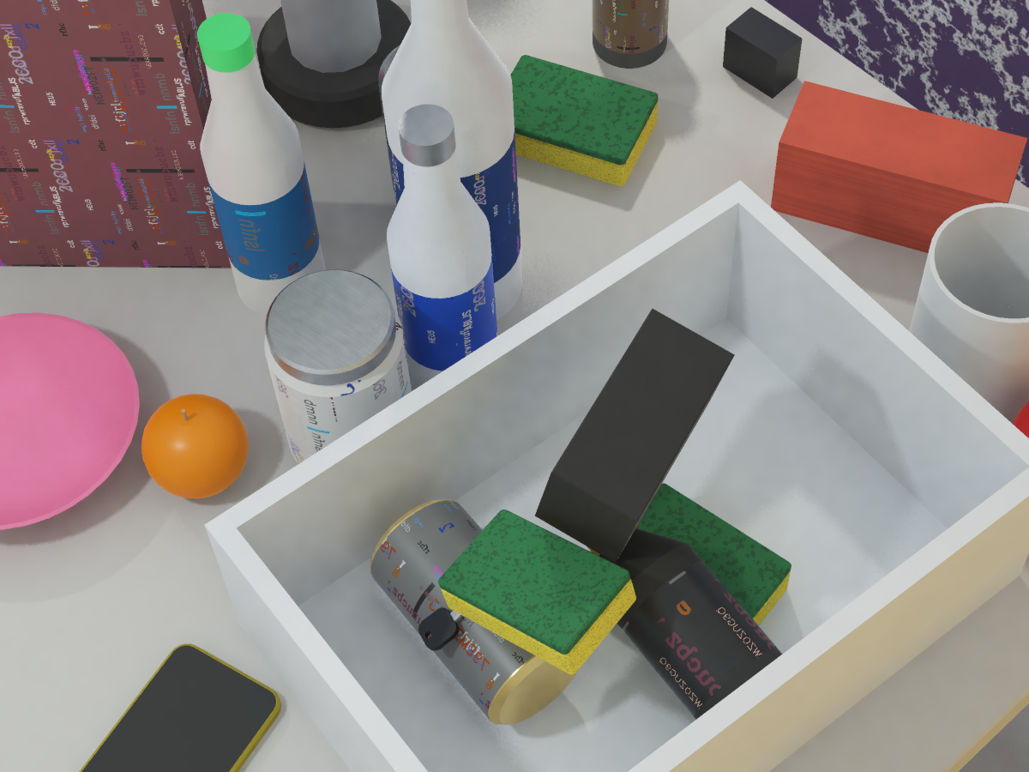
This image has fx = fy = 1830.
[request] How far away from the viewer does the block at (761, 52) sit?
1. 49.9 inches
2. 91.2 inches
3. 304.4 inches
4. 166.6 inches
[reply] 1.
[request] Where along the depth axis is the bottle at (438, 251), counting from the camera?
1. 40.7 inches
2. 59.3 inches
3. 28.0 inches
4. 19.2 inches
[reply] 1.
[request] Which is farther from the spot the photo was taken from, the point at (549, 141) or the point at (275, 332)?
1. the point at (549, 141)
2. the point at (275, 332)
[reply] 1.
[request] What is the distance between the point at (275, 332) and the point at (601, 383), measured point to point?
1. 4.1 inches
2. 8.4 inches
[reply] 2.
[request] What's the distance to the point at (886, 569) from the camera position?
1. 120.0 inches
2. 71.4 inches
3. 25.3 inches
4. 42.5 inches
[reply] 4.
